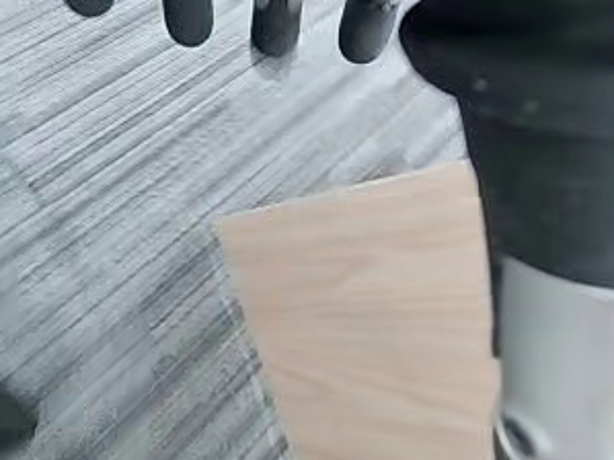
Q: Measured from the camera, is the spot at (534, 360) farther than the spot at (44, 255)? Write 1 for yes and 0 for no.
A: 0
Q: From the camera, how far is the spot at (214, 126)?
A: Approximately 74.0 cm.
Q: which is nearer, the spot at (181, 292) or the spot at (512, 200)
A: I'd say the spot at (512, 200).
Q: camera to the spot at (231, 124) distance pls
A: 75.5 cm.
